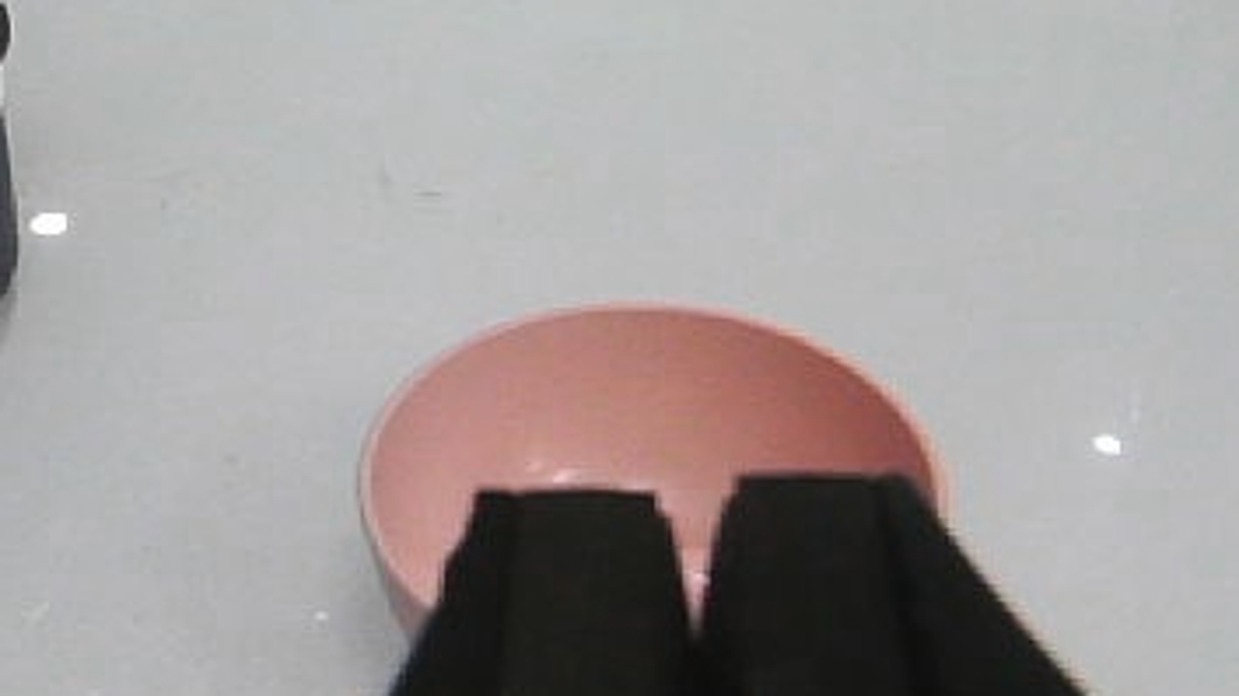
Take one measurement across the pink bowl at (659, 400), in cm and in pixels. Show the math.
Real span: about 13.4 cm
Edges: (363, 479), (917, 431)
Apparent span = sqrt((917 - 363)^2 + (479 - 431)^2) = 556 px
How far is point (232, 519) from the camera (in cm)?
46.1
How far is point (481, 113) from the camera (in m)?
0.68
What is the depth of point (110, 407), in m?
0.50
